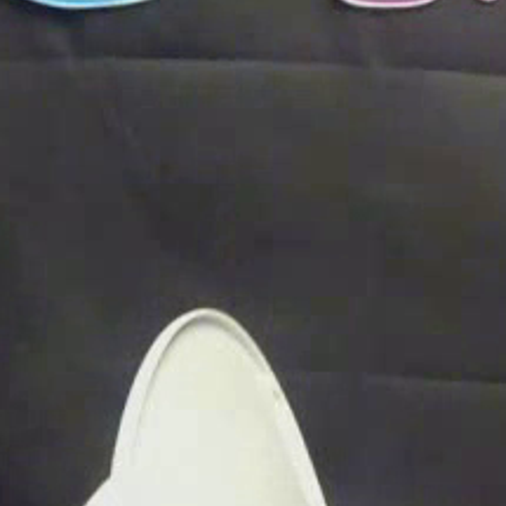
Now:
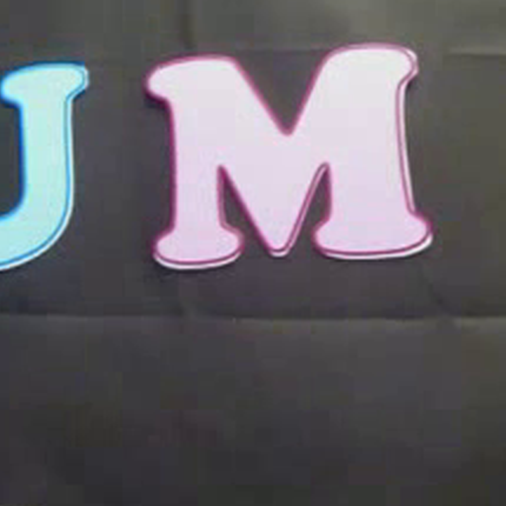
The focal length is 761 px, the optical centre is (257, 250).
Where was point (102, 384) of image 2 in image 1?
[254, 152]
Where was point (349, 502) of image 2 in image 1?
out of view
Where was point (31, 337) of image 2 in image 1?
[162, 87]
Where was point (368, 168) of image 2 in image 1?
out of view
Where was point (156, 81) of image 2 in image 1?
out of view
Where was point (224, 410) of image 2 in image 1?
[406, 187]
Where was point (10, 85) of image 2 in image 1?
out of view
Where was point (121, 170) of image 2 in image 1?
out of view
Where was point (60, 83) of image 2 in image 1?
out of view
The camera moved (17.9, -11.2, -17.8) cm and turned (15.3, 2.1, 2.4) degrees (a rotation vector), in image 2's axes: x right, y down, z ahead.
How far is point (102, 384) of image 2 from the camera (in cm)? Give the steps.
Match in image 1: (254, 152)
Lens distortion: too large to triangulate
Depth ≈ 101.6 cm
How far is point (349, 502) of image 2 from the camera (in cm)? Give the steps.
Match in image 1: out of view, so can't triangulate
Depth ≈ 98.5 cm
